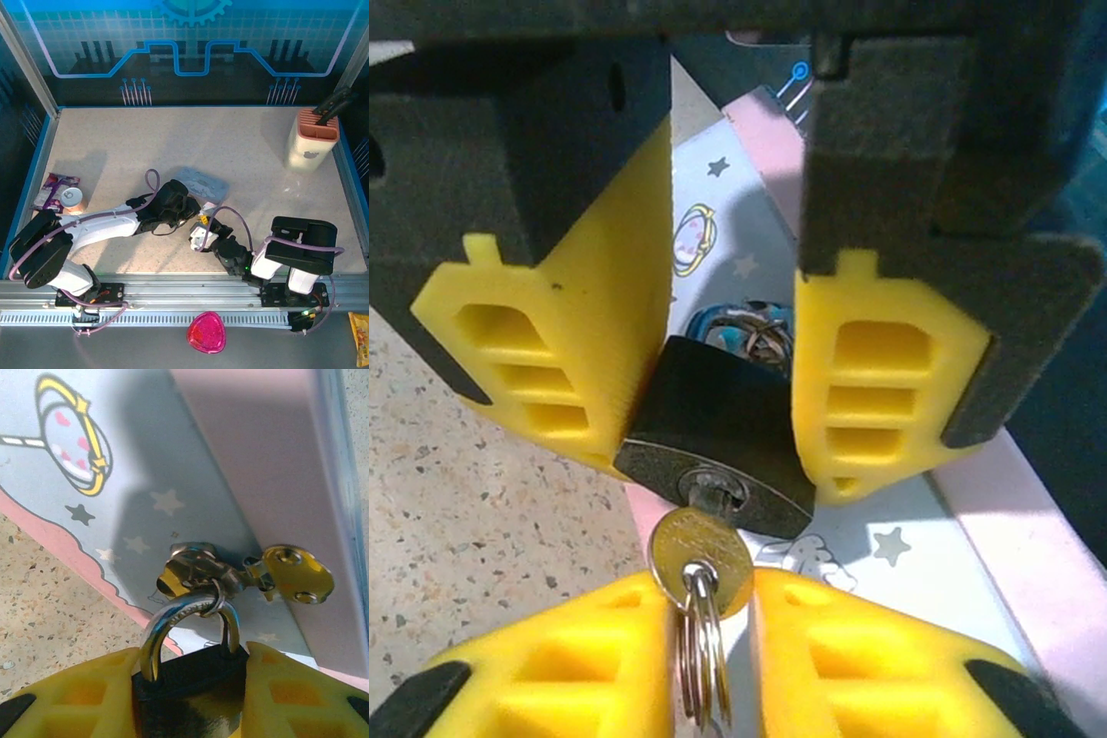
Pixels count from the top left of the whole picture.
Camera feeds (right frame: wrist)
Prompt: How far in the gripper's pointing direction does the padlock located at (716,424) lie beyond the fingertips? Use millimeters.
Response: 14 mm.

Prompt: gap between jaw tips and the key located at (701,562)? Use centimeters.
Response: 1.2 cm.

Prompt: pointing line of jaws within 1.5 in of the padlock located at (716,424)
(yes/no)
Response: Yes.

